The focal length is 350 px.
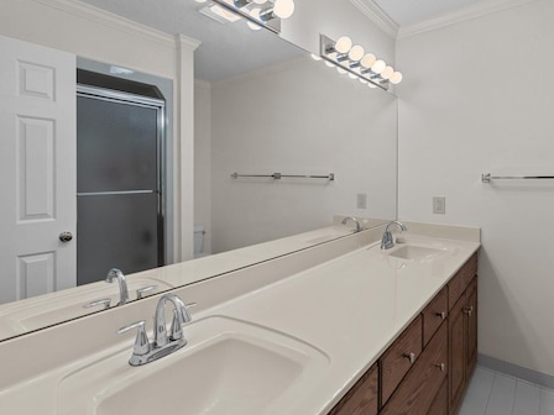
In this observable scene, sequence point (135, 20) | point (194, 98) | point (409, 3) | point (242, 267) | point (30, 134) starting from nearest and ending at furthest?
point (30, 134), point (135, 20), point (194, 98), point (242, 267), point (409, 3)

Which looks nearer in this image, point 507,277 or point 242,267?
point 242,267

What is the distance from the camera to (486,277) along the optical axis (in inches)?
90.7

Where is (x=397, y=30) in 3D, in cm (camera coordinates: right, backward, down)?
(87, -249, -129)

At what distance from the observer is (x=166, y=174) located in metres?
1.06

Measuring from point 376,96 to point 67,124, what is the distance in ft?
6.51

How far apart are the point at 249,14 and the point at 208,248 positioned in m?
0.93

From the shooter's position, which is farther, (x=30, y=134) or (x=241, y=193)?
(x=241, y=193)

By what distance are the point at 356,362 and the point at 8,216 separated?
2.83ft

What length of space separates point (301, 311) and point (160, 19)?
1038mm

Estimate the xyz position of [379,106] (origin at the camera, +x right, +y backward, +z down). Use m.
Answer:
(0.69, -2.34, -0.69)

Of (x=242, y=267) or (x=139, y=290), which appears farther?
(x=242, y=267)

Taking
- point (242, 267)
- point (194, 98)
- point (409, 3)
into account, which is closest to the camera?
point (194, 98)

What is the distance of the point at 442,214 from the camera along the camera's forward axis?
242cm

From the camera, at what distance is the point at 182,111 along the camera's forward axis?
1.10 m

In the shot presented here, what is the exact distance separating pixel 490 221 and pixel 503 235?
0.11m

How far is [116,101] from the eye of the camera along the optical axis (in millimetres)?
918

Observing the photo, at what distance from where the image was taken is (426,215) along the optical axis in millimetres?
2486

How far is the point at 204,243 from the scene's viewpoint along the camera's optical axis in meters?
1.23

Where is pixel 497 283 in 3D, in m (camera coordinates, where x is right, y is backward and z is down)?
(1.38, -2.27, 0.47)

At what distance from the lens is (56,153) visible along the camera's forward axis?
807 mm

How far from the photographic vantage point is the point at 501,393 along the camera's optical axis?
6.89ft

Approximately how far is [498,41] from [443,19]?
0.38 meters
